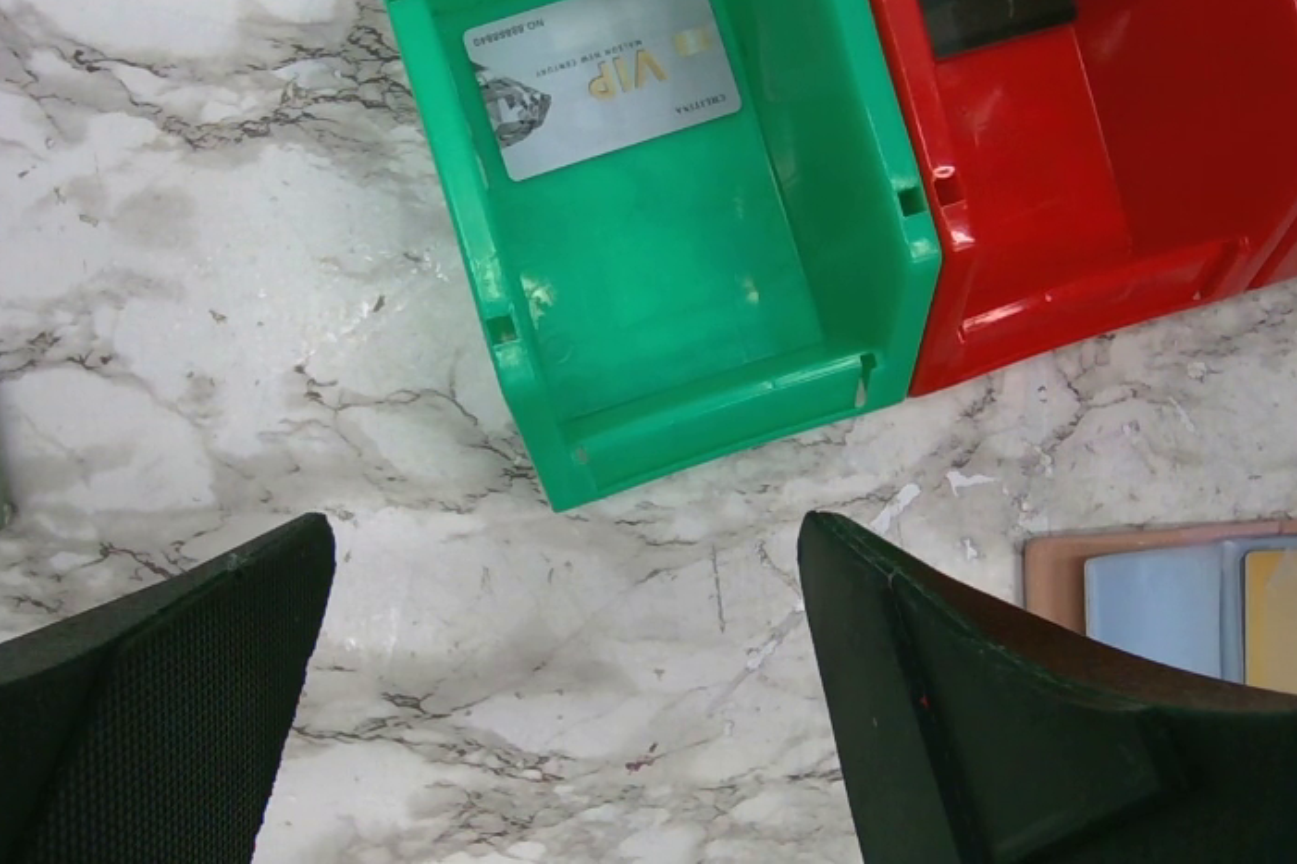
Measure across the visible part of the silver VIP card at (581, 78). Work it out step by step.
Physical span: about 8.5 cm
Edge pixels: (487, 108), (718, 35)
Apparent span = sqrt((718 - 487)^2 + (108 - 35)^2) = 242 px
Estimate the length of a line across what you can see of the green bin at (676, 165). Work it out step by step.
Physical span: about 11.9 cm
Edge pixels: (460, 246), (900, 114)
Apparent span = sqrt((900 - 460)^2 + (246 - 114)^2) = 459 px
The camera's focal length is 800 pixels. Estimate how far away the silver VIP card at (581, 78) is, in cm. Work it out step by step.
Depth = focal length * physical span / apparent span = 800 * 8.5 / 242 = 28.1 cm
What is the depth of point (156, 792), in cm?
8.9
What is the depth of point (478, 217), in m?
0.205
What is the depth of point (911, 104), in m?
0.207
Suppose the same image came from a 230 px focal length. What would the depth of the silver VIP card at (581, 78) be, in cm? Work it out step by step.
Depth = focal length * physical span / apparent span = 230 * 8.5 / 242 = 8.1 cm
